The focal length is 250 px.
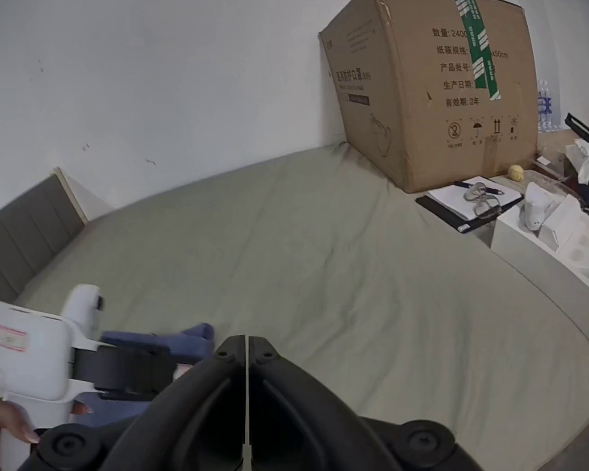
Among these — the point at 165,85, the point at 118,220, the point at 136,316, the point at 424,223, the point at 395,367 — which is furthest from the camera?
the point at 118,220

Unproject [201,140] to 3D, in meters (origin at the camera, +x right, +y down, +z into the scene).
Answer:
(-0.411, -0.434, 1.045)

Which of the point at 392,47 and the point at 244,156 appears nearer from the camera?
the point at 392,47

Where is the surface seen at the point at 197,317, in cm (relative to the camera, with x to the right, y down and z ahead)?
(-16.1, 14.2, 39.5)

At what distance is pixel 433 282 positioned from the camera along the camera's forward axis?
0.365 meters

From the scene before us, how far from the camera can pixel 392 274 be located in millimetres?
400

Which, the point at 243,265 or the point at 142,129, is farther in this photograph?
the point at 142,129

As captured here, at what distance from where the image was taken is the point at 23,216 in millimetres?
694

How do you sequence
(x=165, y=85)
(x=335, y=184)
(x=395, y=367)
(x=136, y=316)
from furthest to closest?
(x=165, y=85) > (x=335, y=184) > (x=136, y=316) > (x=395, y=367)

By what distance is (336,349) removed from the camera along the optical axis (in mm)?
312

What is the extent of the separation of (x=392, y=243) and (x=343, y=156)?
0.561 m

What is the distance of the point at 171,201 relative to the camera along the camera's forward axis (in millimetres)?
966

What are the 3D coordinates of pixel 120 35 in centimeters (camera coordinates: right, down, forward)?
(-72.0, -91.1, 70.8)

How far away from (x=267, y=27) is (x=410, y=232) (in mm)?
969

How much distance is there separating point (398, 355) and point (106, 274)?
0.722 metres

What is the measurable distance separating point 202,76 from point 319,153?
0.600m

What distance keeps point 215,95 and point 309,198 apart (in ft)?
2.218

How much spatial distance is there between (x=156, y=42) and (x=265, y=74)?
51.1cm

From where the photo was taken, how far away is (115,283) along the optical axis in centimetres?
52.6

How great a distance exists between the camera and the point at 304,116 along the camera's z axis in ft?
3.447

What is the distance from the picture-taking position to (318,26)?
0.840m

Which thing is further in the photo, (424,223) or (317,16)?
(317,16)

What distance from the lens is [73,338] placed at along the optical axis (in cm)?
12.1
